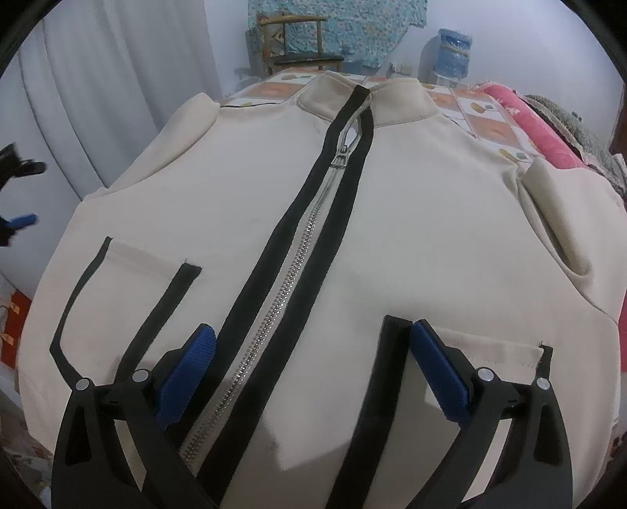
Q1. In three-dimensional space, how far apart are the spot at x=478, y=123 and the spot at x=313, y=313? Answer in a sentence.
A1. The estimated distance from the spot at x=313, y=313 to the spot at x=478, y=123 is 41.7 centimetres.

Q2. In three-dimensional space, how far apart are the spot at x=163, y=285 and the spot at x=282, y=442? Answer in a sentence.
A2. The estimated distance from the spot at x=282, y=442 to the spot at x=163, y=285 is 11.7 centimetres.

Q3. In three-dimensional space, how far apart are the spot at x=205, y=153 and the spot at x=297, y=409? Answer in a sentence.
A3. The estimated distance from the spot at x=297, y=409 to the spot at x=205, y=153 is 24.1 centimetres.

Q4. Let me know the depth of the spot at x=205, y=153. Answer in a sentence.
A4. The spot at x=205, y=153 sits 21.8 centimetres from the camera.

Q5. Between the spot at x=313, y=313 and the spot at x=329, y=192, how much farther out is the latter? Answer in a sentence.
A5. Measured from the camera, the spot at x=329, y=192 sits behind the spot at x=313, y=313 by 4.7 centimetres.

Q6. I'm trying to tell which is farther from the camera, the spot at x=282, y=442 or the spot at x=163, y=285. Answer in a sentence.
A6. Between the spot at x=282, y=442 and the spot at x=163, y=285, the one lying at greater depth is the spot at x=163, y=285.

